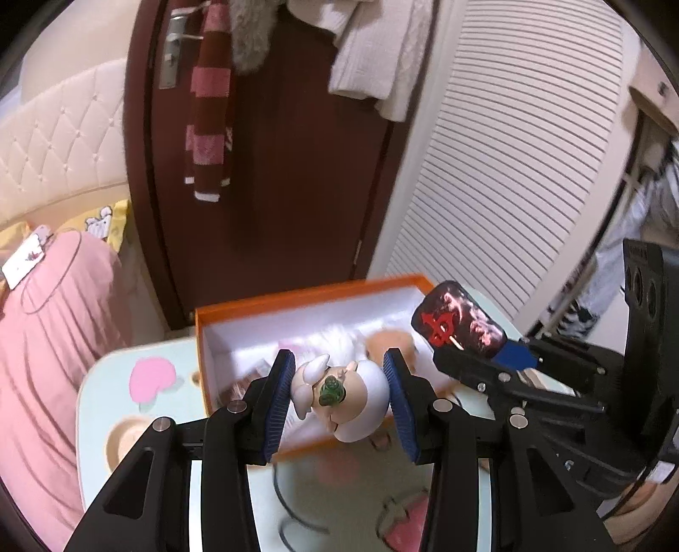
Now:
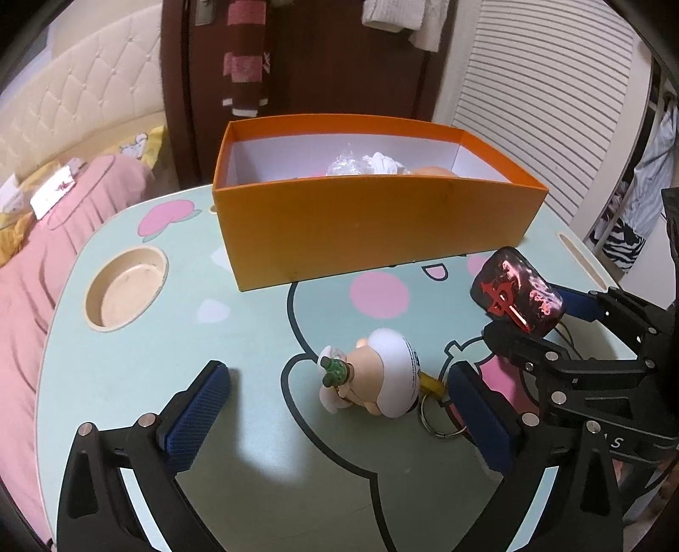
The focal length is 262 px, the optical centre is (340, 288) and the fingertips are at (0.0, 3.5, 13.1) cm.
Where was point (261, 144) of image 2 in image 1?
[229, 326]
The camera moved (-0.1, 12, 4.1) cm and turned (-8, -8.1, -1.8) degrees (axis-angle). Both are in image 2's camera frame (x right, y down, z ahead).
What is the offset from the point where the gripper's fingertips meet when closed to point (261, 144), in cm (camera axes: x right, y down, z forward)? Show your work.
Same point in image 1: (229, 326)
Lens distortion: too large to triangulate
Estimated depth ≈ 18.9 cm
Right of the camera ≈ -6.6 cm
Down from the camera ≈ -12.1 cm
From the fingertips = (right, down, depth) - fingertips = (-6.6, -12.1, 18.9) - (0.0, 3.5, 13.1) = (-6.6, -15.6, 5.8) cm
Between the fingers? no
